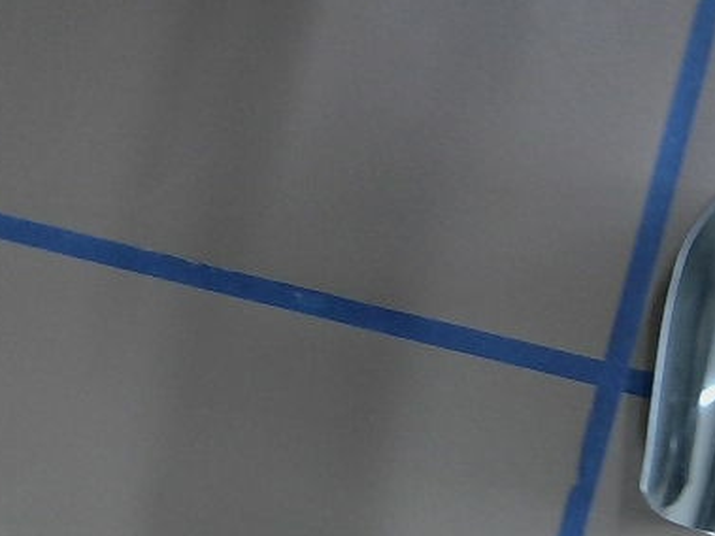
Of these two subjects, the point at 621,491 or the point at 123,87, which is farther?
the point at 123,87

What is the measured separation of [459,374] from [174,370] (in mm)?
112

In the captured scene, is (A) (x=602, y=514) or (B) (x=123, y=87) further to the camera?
(B) (x=123, y=87)

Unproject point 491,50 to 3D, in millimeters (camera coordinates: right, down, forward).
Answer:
(52, -85, 340)

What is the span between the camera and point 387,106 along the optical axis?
1.128 feet

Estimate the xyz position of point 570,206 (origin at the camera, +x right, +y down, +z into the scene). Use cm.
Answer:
(8.3, -2.4, 33.5)

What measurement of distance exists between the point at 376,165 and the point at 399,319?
0.202 ft

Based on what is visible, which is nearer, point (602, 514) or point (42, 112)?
point (602, 514)

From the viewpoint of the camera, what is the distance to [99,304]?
1.162 ft

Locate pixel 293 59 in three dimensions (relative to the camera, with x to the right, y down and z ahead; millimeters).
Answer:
(-25, -82, 348)

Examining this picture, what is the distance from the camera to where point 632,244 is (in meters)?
0.332

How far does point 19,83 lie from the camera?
36.0cm

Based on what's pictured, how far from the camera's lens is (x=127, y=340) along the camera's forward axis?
35.3cm

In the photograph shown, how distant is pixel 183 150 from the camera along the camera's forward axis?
1.155 ft

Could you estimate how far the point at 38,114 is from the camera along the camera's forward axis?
359 mm

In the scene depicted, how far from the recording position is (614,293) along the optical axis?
0.333m

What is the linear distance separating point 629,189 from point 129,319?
0.666ft

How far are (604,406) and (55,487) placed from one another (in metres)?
0.218

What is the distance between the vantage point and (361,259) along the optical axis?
34.4 centimetres

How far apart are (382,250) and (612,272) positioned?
90 mm

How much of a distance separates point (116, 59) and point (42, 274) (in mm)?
90
